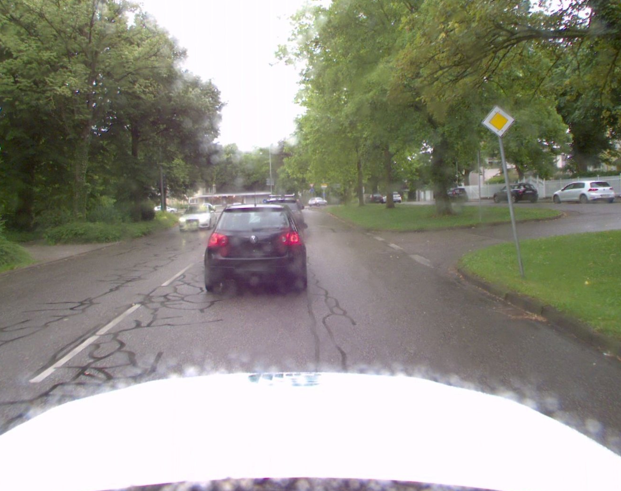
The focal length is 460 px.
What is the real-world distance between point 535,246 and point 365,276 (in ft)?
15.6

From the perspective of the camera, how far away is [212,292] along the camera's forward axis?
7.47 meters

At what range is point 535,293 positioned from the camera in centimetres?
671

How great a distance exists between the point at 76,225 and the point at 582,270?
61.3 feet

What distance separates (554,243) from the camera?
1142 cm

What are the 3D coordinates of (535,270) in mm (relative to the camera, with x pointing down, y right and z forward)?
(408, 4014, 8654)

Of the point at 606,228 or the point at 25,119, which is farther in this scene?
the point at 25,119

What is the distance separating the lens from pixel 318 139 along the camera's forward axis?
37.7m

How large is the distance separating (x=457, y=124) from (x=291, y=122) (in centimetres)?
2255

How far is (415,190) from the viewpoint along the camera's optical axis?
77.4 m

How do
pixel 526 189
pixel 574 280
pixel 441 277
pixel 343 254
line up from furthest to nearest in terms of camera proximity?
pixel 526 189 → pixel 343 254 → pixel 441 277 → pixel 574 280

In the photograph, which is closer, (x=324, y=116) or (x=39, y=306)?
(x=39, y=306)

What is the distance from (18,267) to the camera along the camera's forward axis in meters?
12.0

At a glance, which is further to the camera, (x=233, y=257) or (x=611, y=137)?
(x=611, y=137)

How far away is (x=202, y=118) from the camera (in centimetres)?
2706

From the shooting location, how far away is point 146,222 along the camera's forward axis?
25242 mm

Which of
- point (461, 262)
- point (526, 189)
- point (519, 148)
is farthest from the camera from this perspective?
point (526, 189)

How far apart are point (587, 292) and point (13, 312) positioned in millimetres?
8172

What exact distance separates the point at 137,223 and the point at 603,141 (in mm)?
37636

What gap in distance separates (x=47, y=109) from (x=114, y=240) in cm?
631

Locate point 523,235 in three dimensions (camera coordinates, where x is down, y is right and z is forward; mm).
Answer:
(-357, 6429, 14528)

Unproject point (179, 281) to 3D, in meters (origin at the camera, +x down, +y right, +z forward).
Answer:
(0.67, -2.59, 8.84)

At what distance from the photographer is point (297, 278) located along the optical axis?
7606mm
